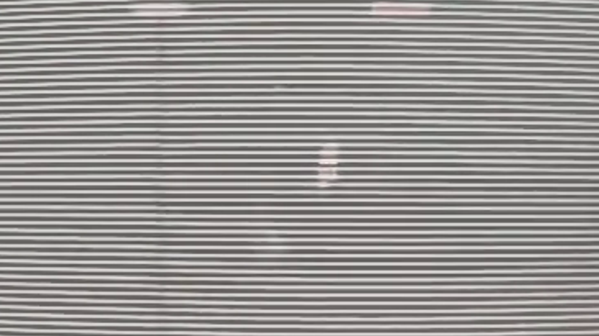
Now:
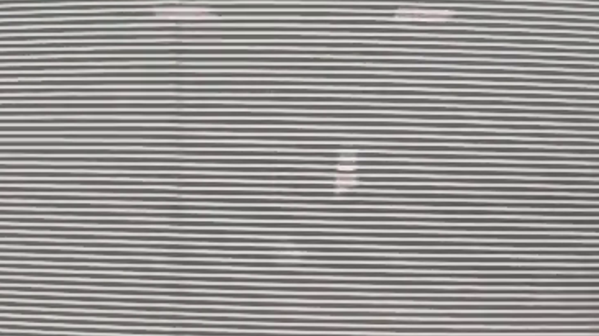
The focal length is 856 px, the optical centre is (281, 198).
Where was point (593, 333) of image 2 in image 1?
[547, 324]
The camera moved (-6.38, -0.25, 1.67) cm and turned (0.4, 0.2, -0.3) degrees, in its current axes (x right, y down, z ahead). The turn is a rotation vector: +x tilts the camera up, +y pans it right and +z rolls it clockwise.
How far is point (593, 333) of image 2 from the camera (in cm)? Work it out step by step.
Same point in image 1: (547, 324)
Lens distortion: too large to triangulate
Estimated depth ≈ 112.0 cm
